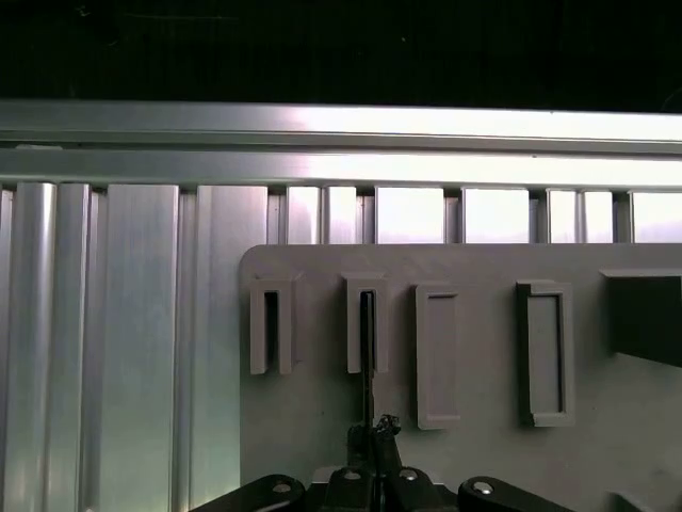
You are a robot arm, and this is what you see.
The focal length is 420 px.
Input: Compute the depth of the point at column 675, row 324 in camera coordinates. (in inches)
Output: The camera is 5.9 inches from the point at column 675, row 324.
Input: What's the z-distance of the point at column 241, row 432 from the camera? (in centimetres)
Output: 18.0 centimetres or so.
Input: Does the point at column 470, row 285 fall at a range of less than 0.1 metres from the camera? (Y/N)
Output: N
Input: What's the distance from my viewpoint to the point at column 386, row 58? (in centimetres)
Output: It's about 97.4 centimetres away.
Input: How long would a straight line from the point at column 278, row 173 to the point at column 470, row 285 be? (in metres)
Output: About 0.098 metres apart.
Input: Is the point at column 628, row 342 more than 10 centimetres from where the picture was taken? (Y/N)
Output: Y
